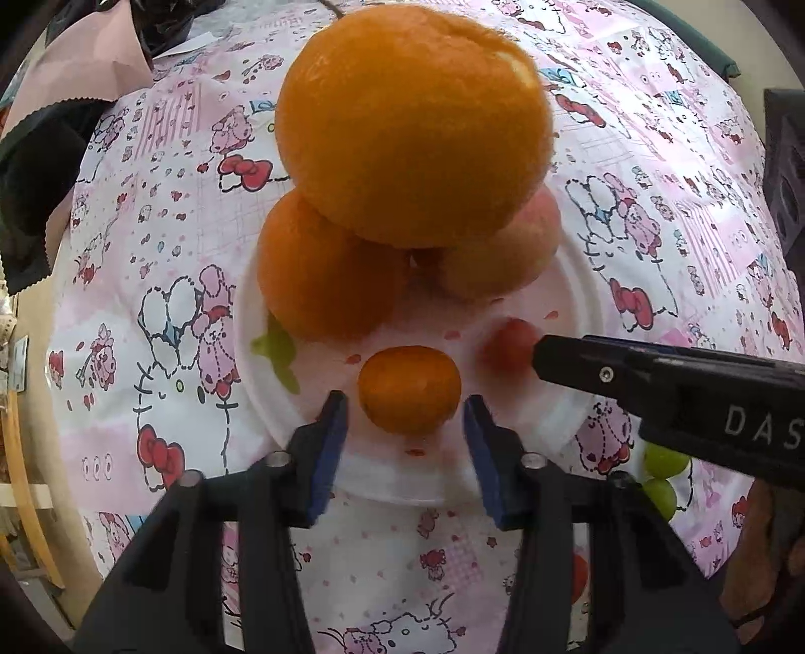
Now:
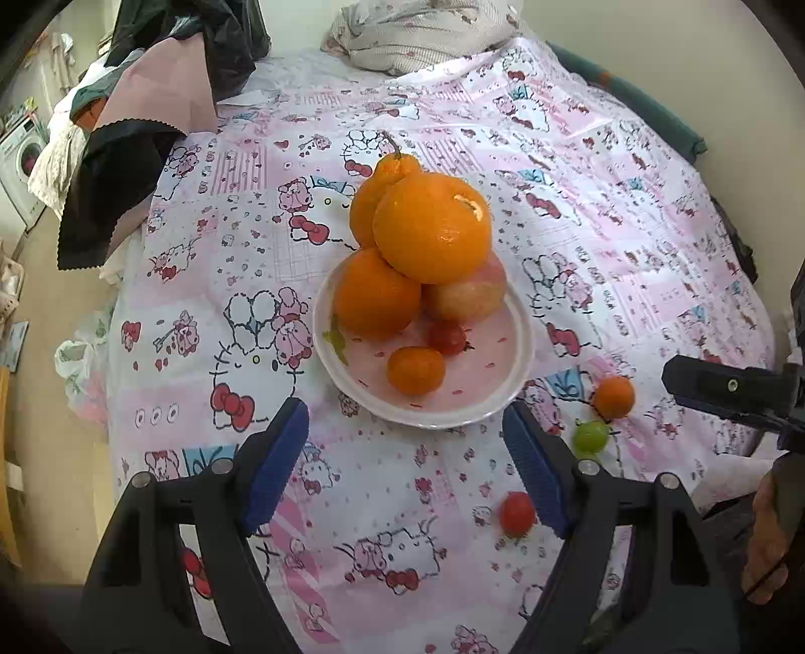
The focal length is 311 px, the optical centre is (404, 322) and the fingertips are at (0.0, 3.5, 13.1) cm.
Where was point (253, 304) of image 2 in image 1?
[169, 301]
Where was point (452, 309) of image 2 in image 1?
[473, 269]
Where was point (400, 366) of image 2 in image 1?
[378, 387]
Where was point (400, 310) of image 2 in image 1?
[360, 291]
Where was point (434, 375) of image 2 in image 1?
[439, 395]
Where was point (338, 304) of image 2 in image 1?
[265, 291]
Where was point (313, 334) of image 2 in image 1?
[235, 345]
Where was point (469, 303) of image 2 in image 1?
[502, 257]
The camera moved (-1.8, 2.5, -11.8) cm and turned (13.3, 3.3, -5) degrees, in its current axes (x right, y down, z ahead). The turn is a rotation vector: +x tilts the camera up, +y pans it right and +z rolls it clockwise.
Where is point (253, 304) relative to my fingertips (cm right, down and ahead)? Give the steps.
In image 1: (169, 301)
Lens distortion: too large to triangulate
Depth ≈ 26.7 cm
Right of the camera ≈ -14.2 cm
Down from the camera ≈ -1.7 cm
Offset = (right, down, depth) - fingertips = (-14.2, -1.7, 26.7) - (0.0, 3.5, 13.1) = (-14.2, -5.2, 13.6) cm
Between the fingers? no
